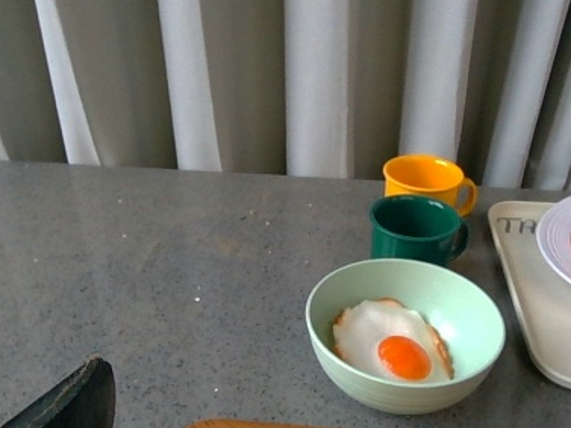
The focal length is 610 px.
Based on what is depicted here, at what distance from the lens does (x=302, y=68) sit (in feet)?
2.10

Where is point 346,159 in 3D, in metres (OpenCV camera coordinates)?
(0.069, -0.060, 0.686)

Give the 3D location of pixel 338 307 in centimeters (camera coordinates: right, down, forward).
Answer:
(3.8, 6.8, 43.4)

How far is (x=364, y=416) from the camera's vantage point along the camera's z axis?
386 millimetres

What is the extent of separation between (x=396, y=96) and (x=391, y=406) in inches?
15.89

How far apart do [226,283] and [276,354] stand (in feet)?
0.33

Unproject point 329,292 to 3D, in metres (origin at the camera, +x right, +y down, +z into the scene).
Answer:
(0.031, 0.057, 0.429)

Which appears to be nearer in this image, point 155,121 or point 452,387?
point 452,387

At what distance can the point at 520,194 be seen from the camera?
26.85 inches

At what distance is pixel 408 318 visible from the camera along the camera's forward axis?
44.2cm

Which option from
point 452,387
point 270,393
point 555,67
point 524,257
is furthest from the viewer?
point 555,67

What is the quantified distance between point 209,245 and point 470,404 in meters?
0.28

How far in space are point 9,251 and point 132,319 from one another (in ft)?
0.56

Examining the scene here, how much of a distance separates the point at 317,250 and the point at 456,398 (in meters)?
0.23

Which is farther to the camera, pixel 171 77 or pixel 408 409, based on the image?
pixel 171 77

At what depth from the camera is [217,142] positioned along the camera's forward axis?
0.69 metres

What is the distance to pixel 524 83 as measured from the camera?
0.63 meters

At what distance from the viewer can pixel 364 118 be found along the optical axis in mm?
678

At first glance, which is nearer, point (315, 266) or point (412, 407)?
point (412, 407)

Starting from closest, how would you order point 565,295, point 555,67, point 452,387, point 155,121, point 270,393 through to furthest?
point 452,387
point 270,393
point 565,295
point 555,67
point 155,121

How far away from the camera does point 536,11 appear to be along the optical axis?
0.59m

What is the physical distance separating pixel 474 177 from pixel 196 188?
33.0 centimetres

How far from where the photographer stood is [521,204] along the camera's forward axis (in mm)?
638
